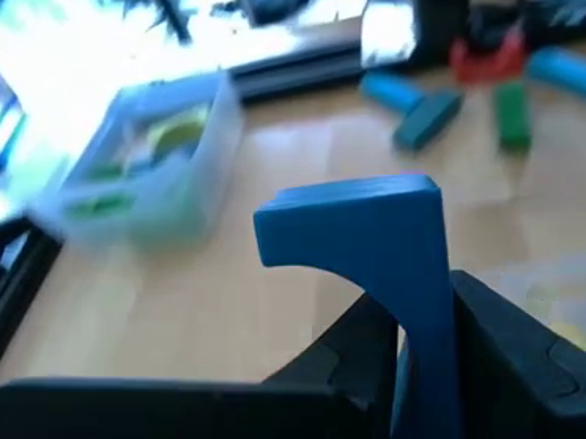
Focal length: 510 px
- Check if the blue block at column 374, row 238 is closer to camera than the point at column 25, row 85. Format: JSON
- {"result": true}
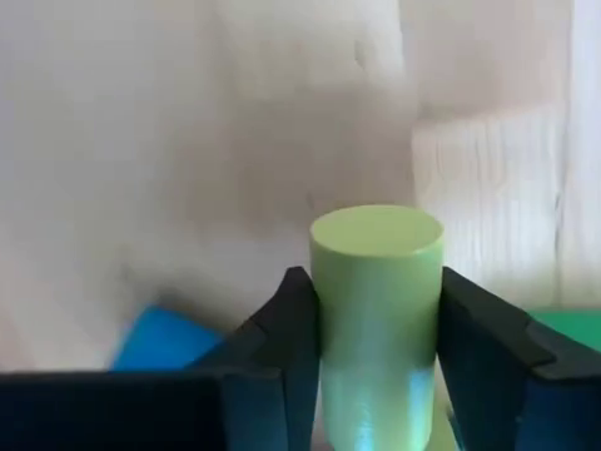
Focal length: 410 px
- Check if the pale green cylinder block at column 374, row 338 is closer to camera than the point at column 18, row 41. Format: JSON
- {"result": true}
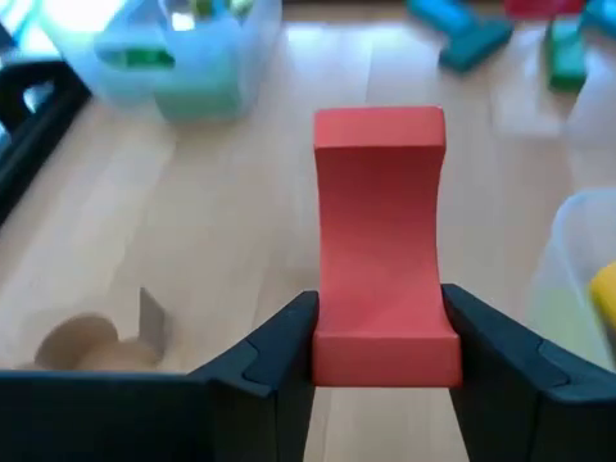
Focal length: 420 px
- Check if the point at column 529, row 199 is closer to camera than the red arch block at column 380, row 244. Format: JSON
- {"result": false}
